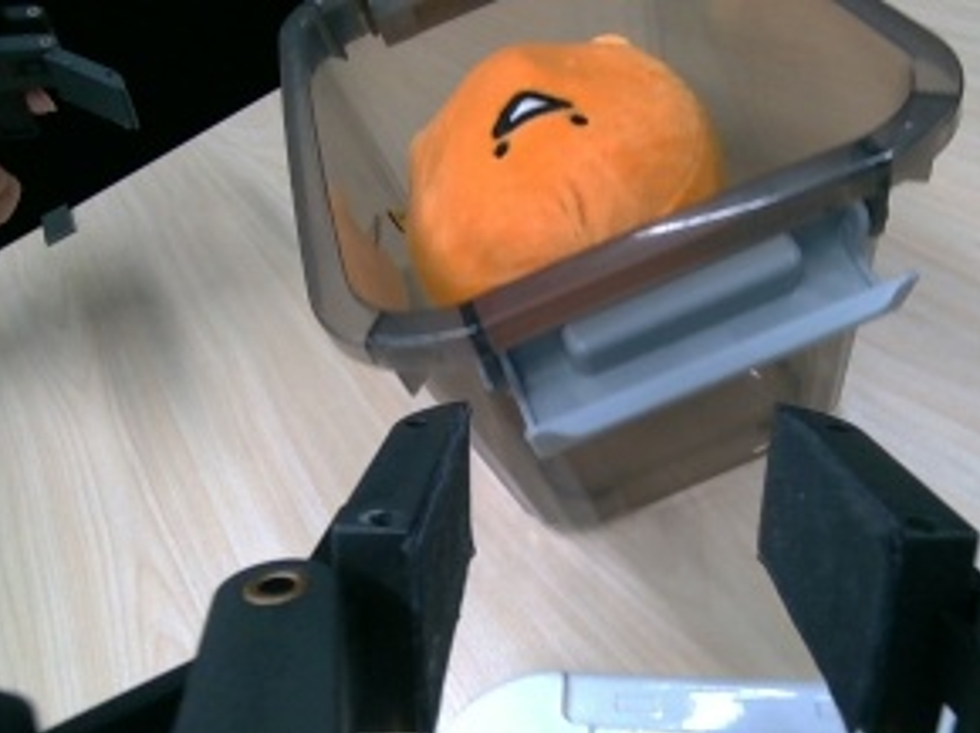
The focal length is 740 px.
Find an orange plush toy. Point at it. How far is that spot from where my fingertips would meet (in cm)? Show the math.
Where the fingertips would meet: pixel (605, 461), depth ≈ 11.2 cm
Orange plush toy: pixel (566, 153), depth ≈ 22.5 cm
Ahead = object depth - fingertip depth = 22.5 - 11.2 = 11.3 cm
Right of the fingertips ≈ -0.3 cm
Down from the fingertips ≈ -8.6 cm
Total distance = √(ahead² + right² + down²) = √(11.3² + (-0.3)² + (-8.6)²) = 14.2 cm
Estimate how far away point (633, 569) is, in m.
0.25
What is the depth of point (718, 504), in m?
0.26
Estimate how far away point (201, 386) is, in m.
0.38
